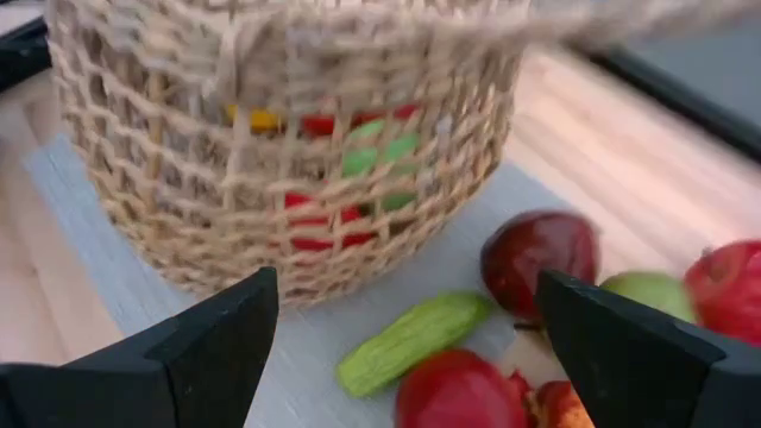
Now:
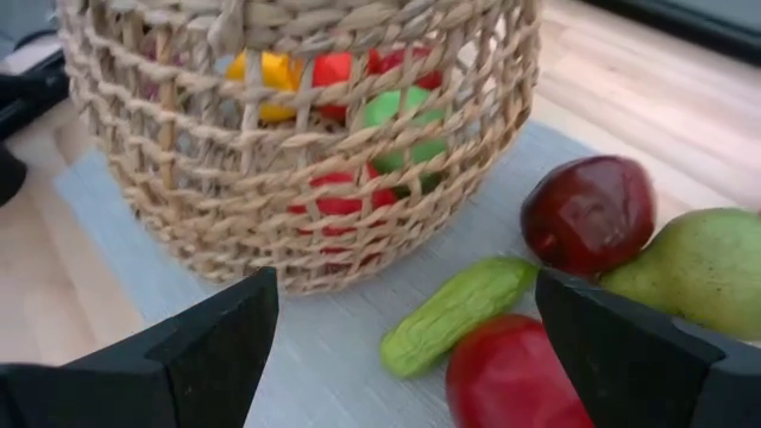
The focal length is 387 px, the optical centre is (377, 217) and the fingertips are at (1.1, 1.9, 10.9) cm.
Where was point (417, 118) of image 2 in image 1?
[392, 173]
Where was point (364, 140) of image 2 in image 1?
[340, 191]
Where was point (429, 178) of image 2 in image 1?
[398, 225]
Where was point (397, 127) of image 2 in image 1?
[372, 181]
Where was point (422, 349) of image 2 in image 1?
[377, 373]
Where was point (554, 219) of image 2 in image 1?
[509, 265]
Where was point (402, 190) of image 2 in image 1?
[371, 233]
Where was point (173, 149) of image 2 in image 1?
[157, 178]
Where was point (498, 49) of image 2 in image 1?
[473, 115]
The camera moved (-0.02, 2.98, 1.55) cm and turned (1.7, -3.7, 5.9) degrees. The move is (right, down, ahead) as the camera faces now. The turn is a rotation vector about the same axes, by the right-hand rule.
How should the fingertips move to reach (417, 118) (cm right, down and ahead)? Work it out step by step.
Match in image 1: (392, 173)
Lens distortion: small
Corrected for the turn = (392, 173) rotated by (-1.7, 3.7, -5.9) degrees = (413, 182)
Parallax in y = 182 - 118 = 64 px
Pixels from centre = 182 - 217 = -35 px
Depth = (focal length * move down - pixels from centre * move ahead) / parallax = (387 * 2.98 - (-35) * 1.55) / 64 = (1153.26 - (-54.25)) / 64 = 1207.51 / 64 = 18.9 cm
Right of the camera = (x - centre x) * depth / focal length = (417 - 377) * 18.9 / 387 = 2.0 cm
Down from the camera = (y - centre y) * depth / focal length = (118 - 217) * 18.9 / 387 = -4.8 cm
Offset = (right, down, depth) - fingertips = (2.0, -4.8, 18.9) - (1.1, 1.9, 10.9) = (0.9, -6.7, 8.0) cm
Would closing now pinch that exact spot? no
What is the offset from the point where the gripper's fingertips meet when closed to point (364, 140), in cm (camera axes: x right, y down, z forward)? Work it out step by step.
Match in image 1: (340, 191)
Lens distortion: small
Corrected for the turn = (340, 191) rotated by (-1.7, 3.7, -5.9) degrees = (363, 205)
Parallax in y = 205 - 140 = 65 px
Pixels from centre = 205 - 217 = -12 px
Depth = (focal length * move down - pixels from centre * move ahead) / parallax = (387 * 2.98 - (-12) * 1.55) / 65 = (1153.26 - (-18.6)) / 65 = 1171.86 / 65 = 18.0 cm
Right of the camera = (x - centre x) * depth / focal length = (364 - 377) * 18.0 / 387 = -0.6 cm
Down from the camera = (y - centre y) * depth / focal length = (140 - 217) * 18.0 / 387 = -3.6 cm
Offset = (right, down, depth) - fingertips = (-0.6, -3.6, 18.0) - (1.1, 1.9, 10.9) = (-1.7, -5.5, 7.1) cm
Would closing now pinch that exact spot? no
